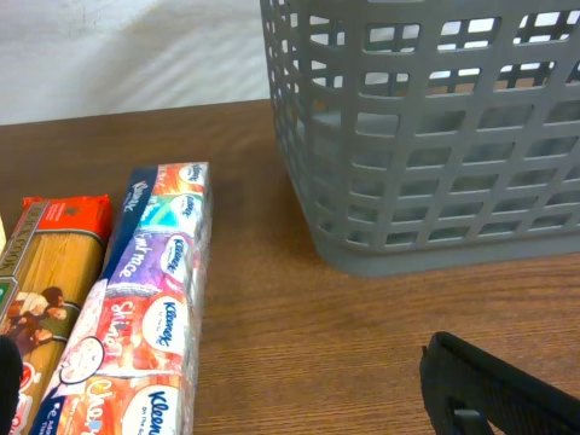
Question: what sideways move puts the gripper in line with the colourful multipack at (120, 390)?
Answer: Left 55 mm.

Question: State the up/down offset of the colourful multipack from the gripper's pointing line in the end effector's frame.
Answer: Down 88 mm.

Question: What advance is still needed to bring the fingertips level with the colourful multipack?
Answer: About 64 mm.

